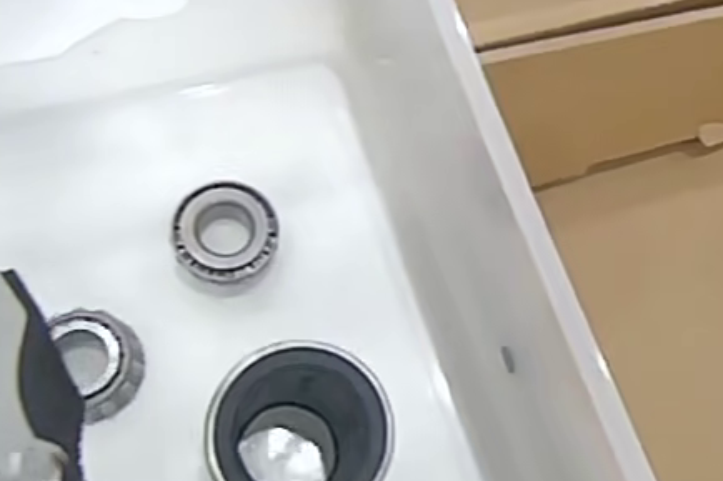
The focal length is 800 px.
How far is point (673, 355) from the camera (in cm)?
32.4
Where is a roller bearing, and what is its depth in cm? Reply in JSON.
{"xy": [224, 237], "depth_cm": 30.2}
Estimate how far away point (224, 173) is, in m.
0.311
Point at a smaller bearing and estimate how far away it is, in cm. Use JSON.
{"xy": [100, 360], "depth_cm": 27.0}
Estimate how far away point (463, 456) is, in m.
0.294
